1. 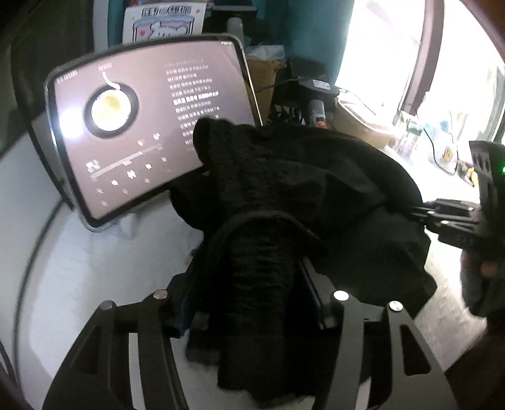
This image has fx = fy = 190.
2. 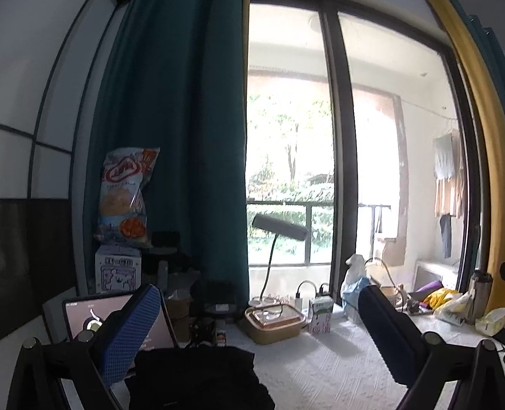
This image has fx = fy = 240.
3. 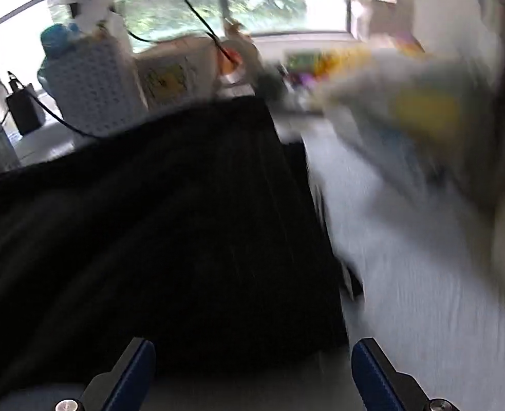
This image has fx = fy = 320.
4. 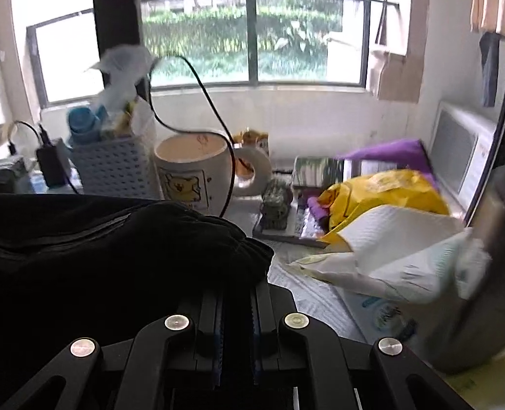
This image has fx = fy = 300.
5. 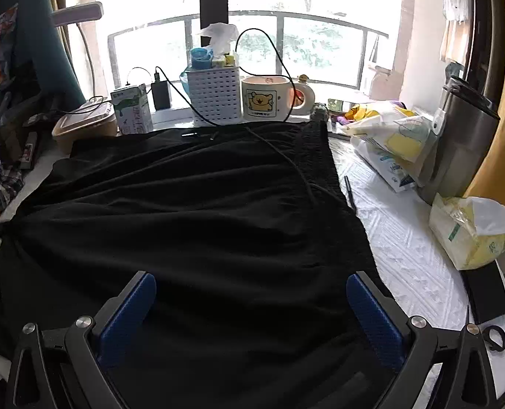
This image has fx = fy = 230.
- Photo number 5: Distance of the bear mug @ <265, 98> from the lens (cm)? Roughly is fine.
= 39
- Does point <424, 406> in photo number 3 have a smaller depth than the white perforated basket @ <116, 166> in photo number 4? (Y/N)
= Y.
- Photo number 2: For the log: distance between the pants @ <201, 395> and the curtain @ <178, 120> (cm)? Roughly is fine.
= 67
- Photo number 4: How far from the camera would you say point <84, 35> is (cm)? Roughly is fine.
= 153
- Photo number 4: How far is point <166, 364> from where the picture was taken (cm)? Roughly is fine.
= 7
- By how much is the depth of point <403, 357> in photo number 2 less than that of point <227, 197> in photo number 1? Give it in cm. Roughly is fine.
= 4
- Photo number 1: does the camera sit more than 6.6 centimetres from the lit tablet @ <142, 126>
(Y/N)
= Y.
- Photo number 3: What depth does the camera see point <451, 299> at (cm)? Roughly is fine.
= 15
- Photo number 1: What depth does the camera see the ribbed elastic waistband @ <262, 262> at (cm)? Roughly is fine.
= 9
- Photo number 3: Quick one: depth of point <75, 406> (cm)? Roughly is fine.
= 6
